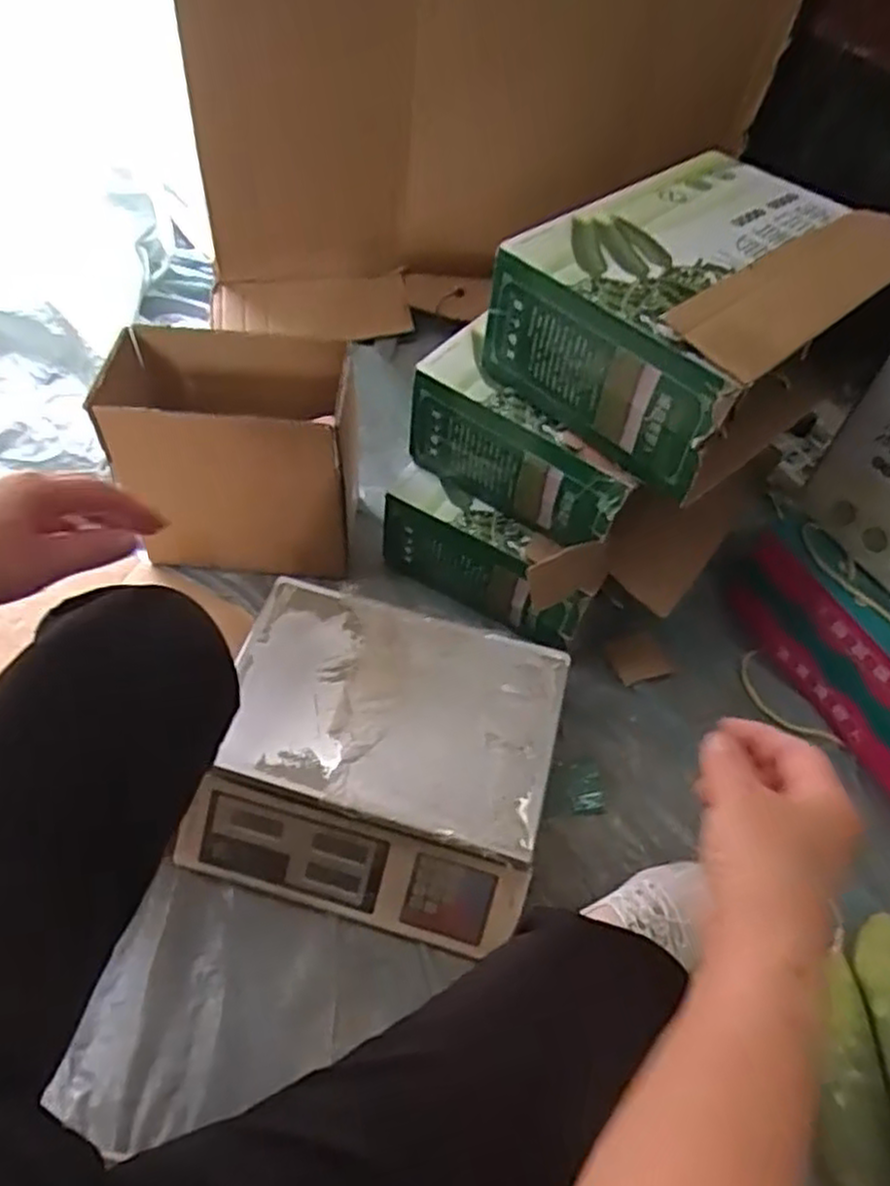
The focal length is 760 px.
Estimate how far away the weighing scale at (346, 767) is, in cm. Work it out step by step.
Edges: (202, 781), (530, 878)
Physical size: about 34.7 cm
Size in pixels = sqrt((530 - 202)^2 + (878 - 781)^2) = 342 px
Depth = focal length * physical size / size in pixels = 760 * 34.7 / 342 = 77.1 cm
